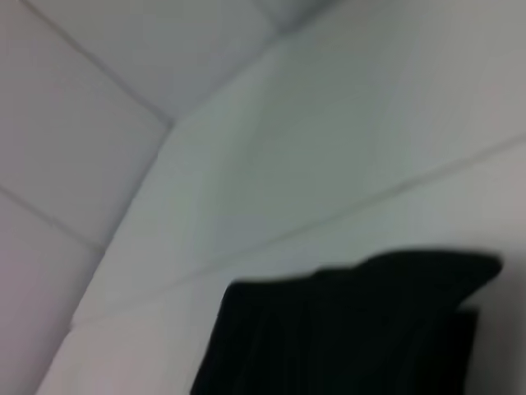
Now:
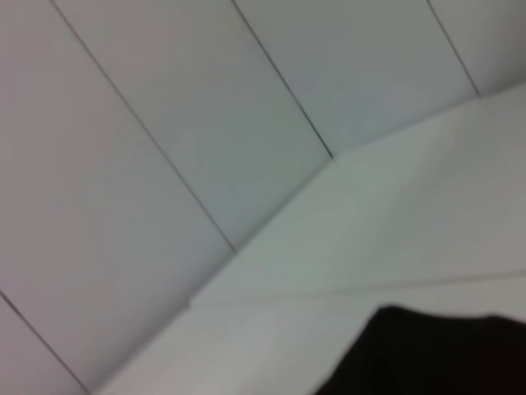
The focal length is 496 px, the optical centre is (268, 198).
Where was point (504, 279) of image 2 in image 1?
[332, 219]
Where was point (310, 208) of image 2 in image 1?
[160, 183]
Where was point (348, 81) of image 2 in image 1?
[158, 40]
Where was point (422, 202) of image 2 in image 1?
[255, 153]
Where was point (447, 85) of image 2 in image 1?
[253, 22]
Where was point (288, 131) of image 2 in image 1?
[114, 108]
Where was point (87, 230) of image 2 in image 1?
out of view
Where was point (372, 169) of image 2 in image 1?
[209, 126]
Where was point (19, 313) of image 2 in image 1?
out of view
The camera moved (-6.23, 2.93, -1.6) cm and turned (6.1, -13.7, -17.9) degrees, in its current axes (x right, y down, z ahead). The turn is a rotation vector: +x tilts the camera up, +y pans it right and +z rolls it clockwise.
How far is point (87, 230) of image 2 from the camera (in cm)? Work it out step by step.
Same point in image 1: out of view, so can't triangulate
Depth ≈ 90.7 cm
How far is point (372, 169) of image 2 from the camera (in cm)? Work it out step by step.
Same point in image 1: (209, 126)
Lens distortion: small
Corrected for the turn = (209, 126) rotated by (-6.1, 13.7, 17.9) degrees = (343, 182)
Parallax in x = 343 − 372 = -29 px
Pixels from centre = 343 − 268 = 75 px
Depth = (focal length × move right − pixels from centre × move ahead) / parallax = (496 × (-6.23) − 75 × (-1.6)) / (-29) = (-3090.08 − (-120)) / (-29) = -2970.08 / (-29) = 102.4 cm
